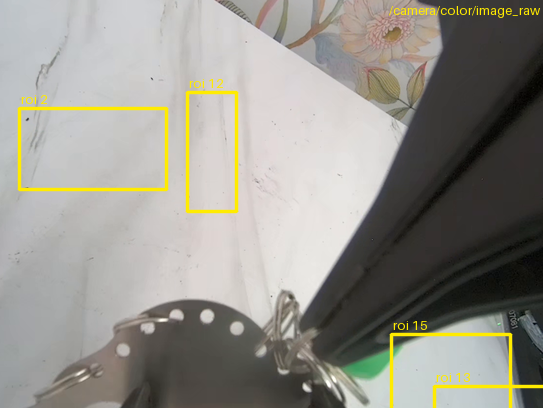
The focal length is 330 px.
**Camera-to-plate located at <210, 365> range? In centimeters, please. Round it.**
roughly 10 cm

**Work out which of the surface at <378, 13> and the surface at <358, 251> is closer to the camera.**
the surface at <358, 251>

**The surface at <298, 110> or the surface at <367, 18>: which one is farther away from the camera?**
the surface at <367, 18>

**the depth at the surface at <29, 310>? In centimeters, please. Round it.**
roughly 17 cm

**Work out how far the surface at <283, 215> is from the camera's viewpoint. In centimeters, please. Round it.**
roughly 30 cm

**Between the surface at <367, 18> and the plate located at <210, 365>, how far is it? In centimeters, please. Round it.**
roughly 55 cm

